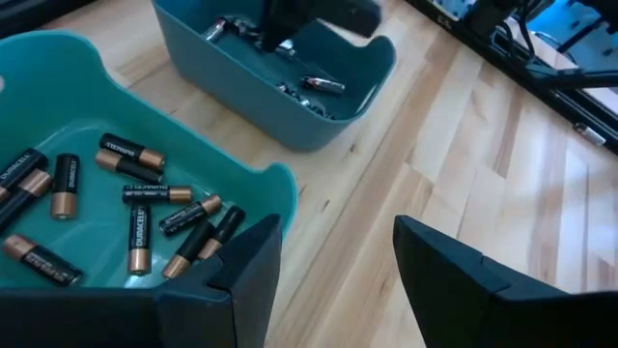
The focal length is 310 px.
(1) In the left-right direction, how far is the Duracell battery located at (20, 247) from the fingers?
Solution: 19.7 centimeters left.
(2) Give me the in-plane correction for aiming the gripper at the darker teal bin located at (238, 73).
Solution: 6.9 centimeters left, then 4.8 centimeters up.
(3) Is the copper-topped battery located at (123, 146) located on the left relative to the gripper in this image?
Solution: Yep.
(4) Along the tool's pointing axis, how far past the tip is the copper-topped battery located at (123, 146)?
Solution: ~14.3 centimeters.
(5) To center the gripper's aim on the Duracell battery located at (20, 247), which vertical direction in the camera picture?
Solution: Down.
